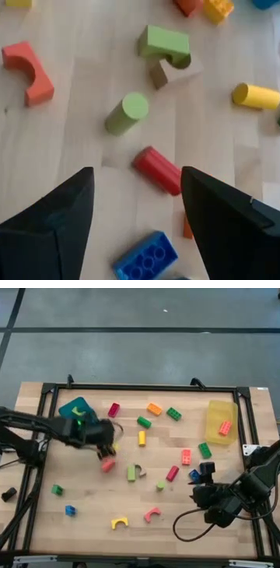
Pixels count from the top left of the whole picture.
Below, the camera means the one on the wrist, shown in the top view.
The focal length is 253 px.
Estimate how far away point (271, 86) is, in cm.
40.6
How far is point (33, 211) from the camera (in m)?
0.068
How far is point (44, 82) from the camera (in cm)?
25.8
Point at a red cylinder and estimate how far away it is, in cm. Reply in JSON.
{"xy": [157, 169], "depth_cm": 28.1}
